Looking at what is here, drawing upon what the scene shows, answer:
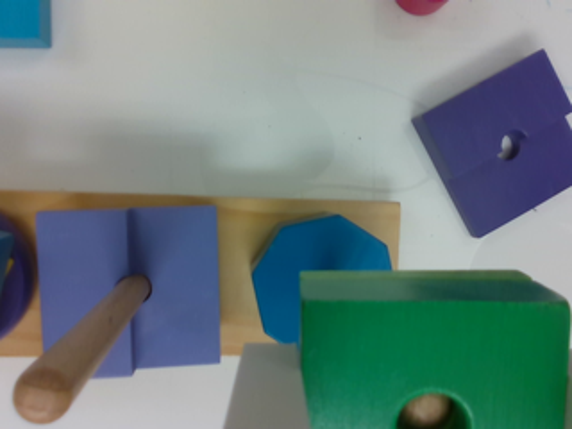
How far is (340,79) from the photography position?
1.028 ft

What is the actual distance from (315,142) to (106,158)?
0.383 ft

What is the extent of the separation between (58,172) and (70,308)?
87 millimetres

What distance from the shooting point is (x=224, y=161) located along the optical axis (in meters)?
0.309

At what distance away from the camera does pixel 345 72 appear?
0.313 meters

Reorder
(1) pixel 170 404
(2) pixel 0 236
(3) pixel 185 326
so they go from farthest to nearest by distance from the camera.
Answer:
(1) pixel 170 404
(3) pixel 185 326
(2) pixel 0 236

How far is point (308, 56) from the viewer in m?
0.311

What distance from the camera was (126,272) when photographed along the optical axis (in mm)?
251

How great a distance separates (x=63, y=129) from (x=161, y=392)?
15.6 cm

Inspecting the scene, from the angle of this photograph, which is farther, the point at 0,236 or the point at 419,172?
the point at 419,172

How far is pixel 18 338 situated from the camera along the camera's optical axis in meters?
0.284

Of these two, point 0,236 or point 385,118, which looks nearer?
point 0,236

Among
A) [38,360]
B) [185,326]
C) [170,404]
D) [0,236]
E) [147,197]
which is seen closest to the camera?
[38,360]

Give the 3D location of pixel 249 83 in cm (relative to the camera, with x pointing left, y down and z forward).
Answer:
(2.1, -7.3, 30.9)

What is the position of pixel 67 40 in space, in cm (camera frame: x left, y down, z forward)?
(11.9, -9.4, 29.9)

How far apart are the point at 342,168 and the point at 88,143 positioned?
0.142 metres

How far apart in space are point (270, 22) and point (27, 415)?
0.243 metres

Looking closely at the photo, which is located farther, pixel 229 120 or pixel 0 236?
pixel 229 120

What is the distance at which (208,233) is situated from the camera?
0.864ft

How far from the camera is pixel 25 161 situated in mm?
299

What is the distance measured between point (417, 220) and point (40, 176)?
0.698 ft

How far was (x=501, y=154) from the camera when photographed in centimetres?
31.9

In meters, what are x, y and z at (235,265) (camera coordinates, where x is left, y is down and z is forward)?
(0.028, 0.028, 0.293)
